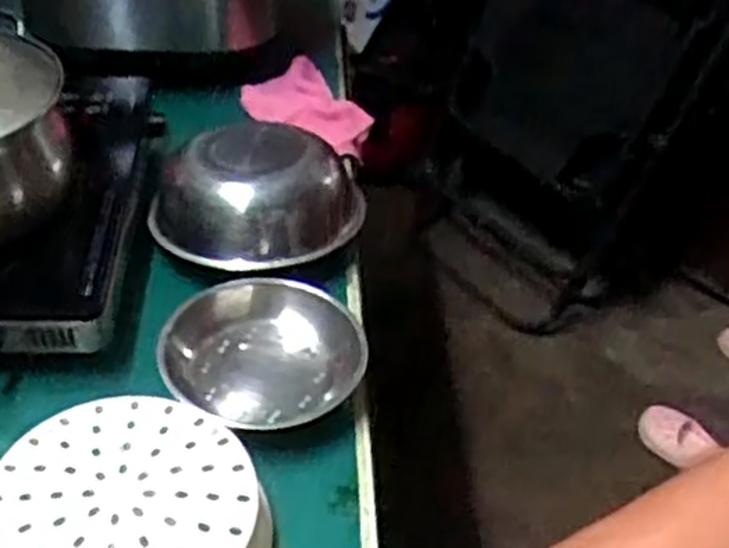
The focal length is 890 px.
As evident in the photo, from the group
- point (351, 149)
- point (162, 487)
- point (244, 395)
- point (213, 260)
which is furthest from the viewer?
point (351, 149)

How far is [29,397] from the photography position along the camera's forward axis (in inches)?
29.43

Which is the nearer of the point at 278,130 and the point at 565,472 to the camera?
the point at 278,130

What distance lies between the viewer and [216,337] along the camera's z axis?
2.597 feet

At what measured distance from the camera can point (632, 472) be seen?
1932 mm

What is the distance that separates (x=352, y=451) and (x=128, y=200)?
33.2 cm

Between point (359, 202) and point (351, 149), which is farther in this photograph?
point (351, 149)

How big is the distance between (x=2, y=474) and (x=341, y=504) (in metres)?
0.252

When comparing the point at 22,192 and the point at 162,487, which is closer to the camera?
the point at 162,487

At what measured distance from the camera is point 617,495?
6.444 ft

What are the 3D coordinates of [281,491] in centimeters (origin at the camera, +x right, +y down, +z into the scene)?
(-6.2, 16.3, 65.7)

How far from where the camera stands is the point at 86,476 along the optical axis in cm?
61.8

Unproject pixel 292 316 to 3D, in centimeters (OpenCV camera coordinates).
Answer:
(-6.6, 3.9, 81.5)

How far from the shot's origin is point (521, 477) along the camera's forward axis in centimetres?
192.4

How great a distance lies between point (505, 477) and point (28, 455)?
4.680ft

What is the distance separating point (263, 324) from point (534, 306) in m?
1.608

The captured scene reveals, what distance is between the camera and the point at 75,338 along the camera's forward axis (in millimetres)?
733

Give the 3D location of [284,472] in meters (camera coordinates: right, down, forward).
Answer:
(-0.062, 0.153, 0.675)

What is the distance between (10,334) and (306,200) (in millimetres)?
317

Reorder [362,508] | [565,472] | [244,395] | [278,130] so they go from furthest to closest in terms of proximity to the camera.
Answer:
[565,472], [278,130], [244,395], [362,508]

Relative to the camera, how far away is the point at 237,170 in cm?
89.4

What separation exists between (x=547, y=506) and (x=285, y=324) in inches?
50.96

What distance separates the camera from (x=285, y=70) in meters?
1.177
